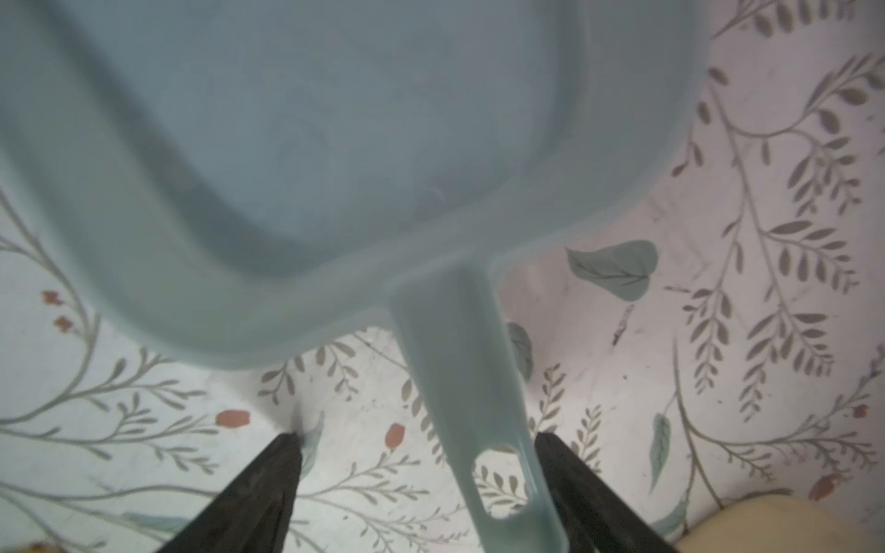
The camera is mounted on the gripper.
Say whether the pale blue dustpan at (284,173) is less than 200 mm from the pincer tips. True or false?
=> True
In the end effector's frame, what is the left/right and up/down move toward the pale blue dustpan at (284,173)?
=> Left: 31 mm, up: 74 mm
